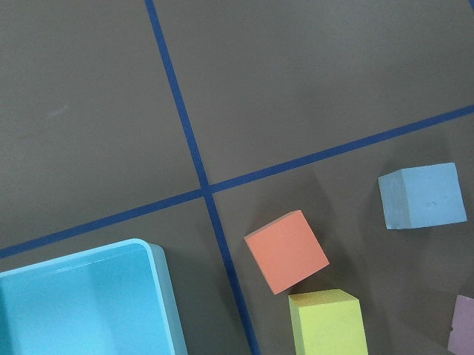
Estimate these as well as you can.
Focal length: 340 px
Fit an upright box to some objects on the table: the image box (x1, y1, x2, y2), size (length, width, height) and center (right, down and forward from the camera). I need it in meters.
light blue block: [378, 163, 467, 229]; [0.061, 0.060, 0.060]; [0.197, 0.022, 0.377] m

